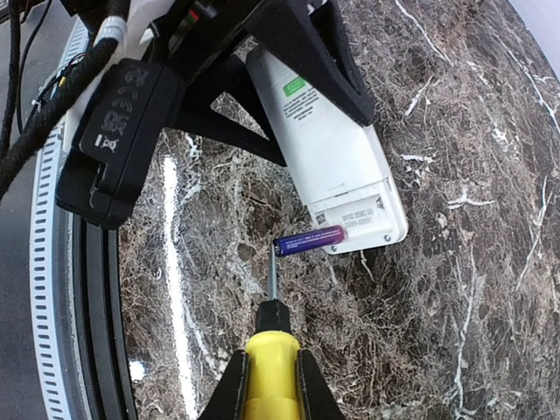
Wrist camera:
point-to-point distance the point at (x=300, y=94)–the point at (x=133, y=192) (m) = 0.11
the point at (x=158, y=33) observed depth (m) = 0.11
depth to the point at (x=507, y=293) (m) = 0.25
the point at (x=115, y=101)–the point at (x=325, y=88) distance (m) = 0.08
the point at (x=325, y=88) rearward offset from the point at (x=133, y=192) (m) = 0.04
